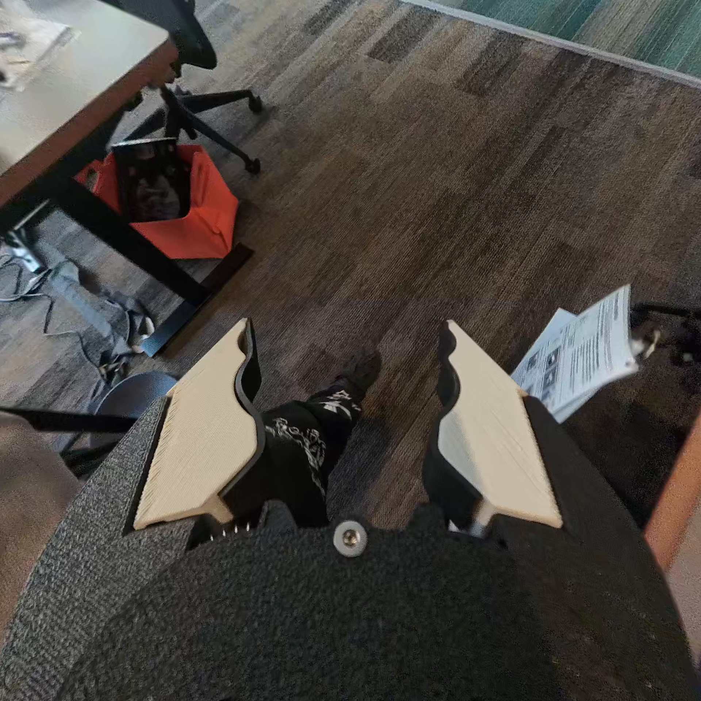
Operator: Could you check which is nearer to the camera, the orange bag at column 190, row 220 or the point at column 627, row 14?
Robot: The orange bag at column 190, row 220
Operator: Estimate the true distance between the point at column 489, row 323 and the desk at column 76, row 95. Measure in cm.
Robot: 118.5 centimetres
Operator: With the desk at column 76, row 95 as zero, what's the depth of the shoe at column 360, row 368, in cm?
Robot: 45.3 centimetres
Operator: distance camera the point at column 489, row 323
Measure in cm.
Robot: 102.7 centimetres
